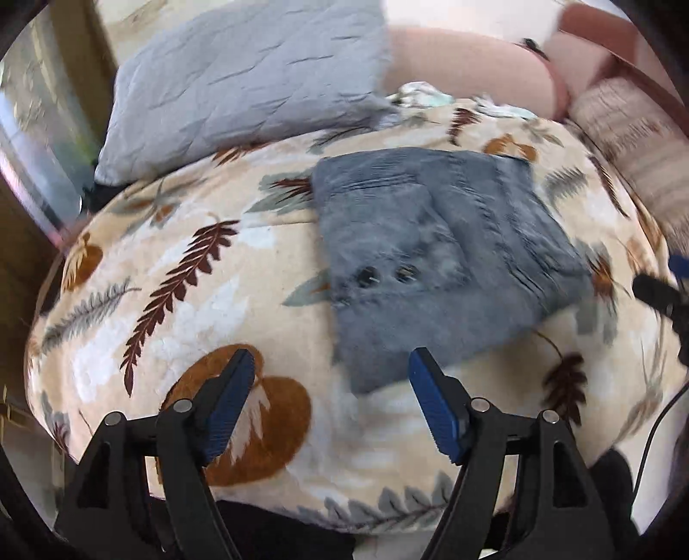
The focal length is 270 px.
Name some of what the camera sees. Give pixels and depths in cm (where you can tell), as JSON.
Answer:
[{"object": "pants", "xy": [435, 259], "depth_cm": 15.4}, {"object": "grey pillow", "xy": [246, 82], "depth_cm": 32.3}, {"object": "leaf-patterned blanket", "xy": [181, 301], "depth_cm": 23.0}, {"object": "window", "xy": [39, 142]}]

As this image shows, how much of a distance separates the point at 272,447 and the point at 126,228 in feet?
1.272

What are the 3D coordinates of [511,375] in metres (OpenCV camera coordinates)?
(0.133, 0.068, 0.156)

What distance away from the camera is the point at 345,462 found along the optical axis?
147mm

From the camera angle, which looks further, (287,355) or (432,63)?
(432,63)

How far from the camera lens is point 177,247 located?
0.278 m

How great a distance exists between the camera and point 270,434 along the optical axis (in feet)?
0.522

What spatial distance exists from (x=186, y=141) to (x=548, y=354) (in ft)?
1.809

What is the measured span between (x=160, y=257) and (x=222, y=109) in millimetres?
259

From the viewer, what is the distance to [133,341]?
0.682 feet

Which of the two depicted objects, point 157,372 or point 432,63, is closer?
point 157,372

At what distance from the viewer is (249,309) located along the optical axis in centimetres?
21.8

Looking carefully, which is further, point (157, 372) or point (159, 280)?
point (159, 280)

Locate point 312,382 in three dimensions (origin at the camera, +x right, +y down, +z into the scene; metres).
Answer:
(-0.014, 0.069, 0.177)

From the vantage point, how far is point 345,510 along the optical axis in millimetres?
136

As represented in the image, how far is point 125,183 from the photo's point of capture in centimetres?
38.2

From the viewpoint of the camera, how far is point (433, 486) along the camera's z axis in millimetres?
131

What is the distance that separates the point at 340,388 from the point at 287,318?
70 mm
